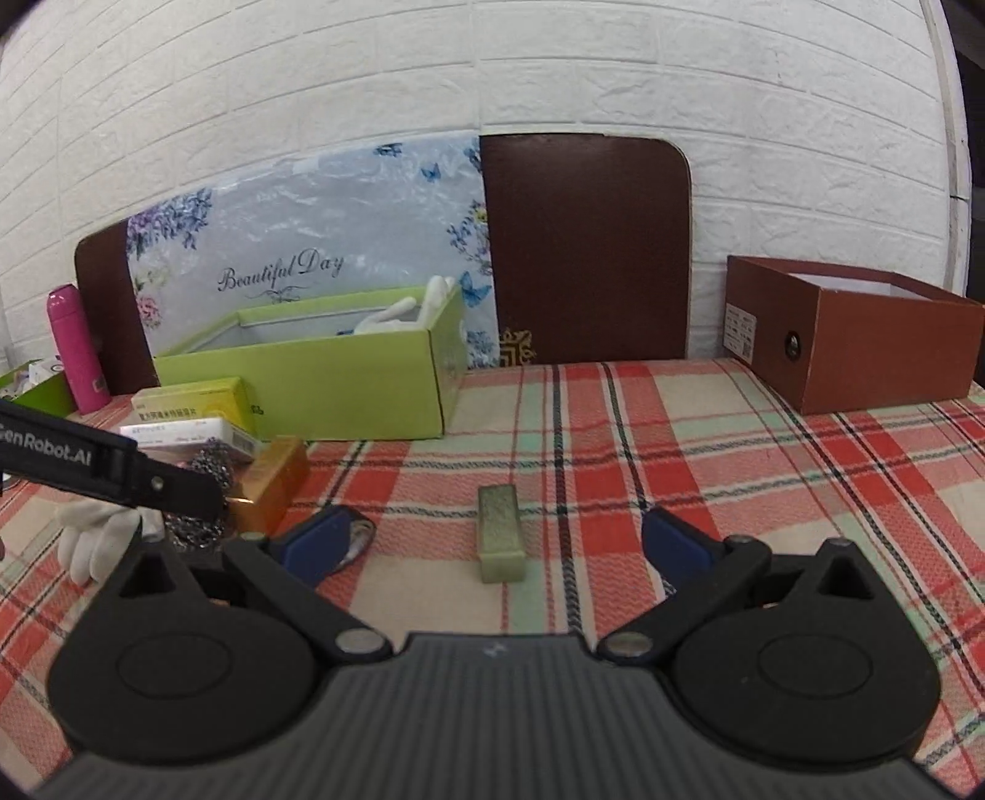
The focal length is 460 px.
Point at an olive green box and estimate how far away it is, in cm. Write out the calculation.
Position in the image: (502, 533)
Endpoints: (476, 537), (522, 531)
Size in the image = √((522 - 476)² + (537 - 531)²) = 46 px
Real size ≈ 2.4 cm
Distance = focal length × real size / size in the image = 460 × 2.4 / 46 = 24.0 cm
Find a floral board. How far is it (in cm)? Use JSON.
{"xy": [296, 259], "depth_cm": 46.0}
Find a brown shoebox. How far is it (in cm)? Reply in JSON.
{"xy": [862, 336], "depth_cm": 29.3}
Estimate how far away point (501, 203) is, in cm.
43.2
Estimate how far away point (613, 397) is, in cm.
39.4
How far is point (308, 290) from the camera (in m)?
0.474
